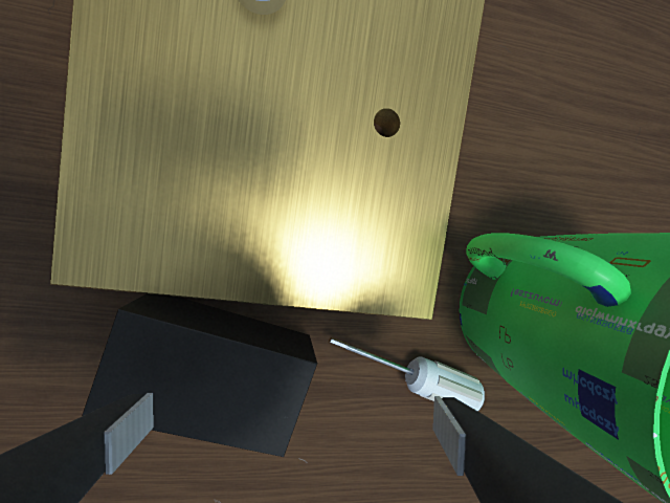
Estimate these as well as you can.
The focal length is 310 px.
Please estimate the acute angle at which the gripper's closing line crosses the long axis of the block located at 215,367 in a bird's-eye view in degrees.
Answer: 19°
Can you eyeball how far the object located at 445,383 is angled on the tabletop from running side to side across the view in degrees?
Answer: 25°
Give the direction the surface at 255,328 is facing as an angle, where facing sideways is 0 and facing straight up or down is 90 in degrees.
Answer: 0°
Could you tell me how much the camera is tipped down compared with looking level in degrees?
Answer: 78°
